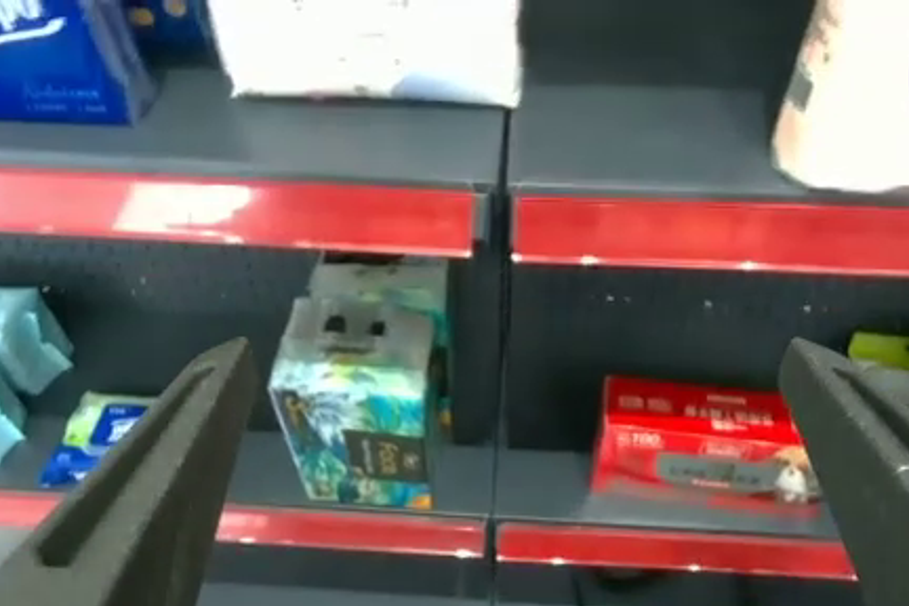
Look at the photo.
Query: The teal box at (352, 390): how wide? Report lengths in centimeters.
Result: 13.9 centimeters
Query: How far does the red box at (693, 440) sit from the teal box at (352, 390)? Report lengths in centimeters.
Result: 32.9 centimeters
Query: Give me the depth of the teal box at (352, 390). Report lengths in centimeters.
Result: 58.5 centimeters
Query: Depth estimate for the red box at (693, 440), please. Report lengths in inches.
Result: 26.1 inches
